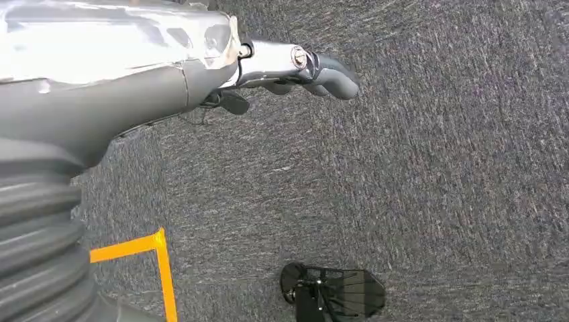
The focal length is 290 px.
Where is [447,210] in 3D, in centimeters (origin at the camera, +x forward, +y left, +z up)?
(50.1, -27.7, -8.4)

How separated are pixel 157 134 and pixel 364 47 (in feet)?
1.871

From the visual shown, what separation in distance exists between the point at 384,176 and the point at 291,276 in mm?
276

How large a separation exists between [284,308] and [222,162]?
1.170ft

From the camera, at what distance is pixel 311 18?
62.6cm

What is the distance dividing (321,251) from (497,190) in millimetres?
331

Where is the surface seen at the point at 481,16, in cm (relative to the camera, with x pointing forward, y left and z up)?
(49.8, -33.7, 25.7)

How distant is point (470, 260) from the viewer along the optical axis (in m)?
0.483

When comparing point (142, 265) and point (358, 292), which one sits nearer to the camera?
point (358, 292)

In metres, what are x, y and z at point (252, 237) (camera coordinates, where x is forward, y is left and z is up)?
(0.648, 0.083, -0.168)

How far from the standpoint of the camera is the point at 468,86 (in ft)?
1.642

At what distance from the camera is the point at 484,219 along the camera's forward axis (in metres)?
0.479

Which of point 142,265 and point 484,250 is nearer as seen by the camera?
point 484,250

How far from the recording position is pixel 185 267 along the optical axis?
717 millimetres

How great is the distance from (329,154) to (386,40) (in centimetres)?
25.0

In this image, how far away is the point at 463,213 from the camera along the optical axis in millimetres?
491

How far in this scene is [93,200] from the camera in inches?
34.23

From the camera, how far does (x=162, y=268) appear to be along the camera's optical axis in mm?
747

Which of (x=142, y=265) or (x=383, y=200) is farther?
(x=142, y=265)

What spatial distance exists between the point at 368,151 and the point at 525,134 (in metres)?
0.252

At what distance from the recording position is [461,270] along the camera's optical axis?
0.488 meters
